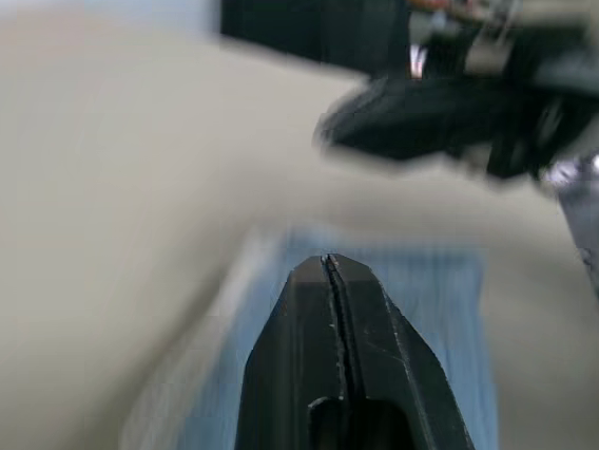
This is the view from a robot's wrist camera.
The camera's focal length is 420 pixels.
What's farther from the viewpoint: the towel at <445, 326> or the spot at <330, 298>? Of the towel at <445, 326> and the spot at <330, 298>, the camera is farther from the towel at <445, 326>.
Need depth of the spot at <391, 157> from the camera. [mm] Relative to the camera, the spot at <391, 157> sits at a depth of 146 mm.
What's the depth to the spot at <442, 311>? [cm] Looking through the camera, the spot at <442, 311> is about 22.8 cm away.
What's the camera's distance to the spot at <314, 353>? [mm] From the lens, the spot at <314, 353> is about 62 mm away.
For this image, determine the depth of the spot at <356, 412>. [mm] Relative to the camera, the spot at <356, 412> sits at a depth of 58 mm.
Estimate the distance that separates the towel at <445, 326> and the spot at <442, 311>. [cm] The towel at <445, 326> and the spot at <442, 311> are 1.1 cm apart.
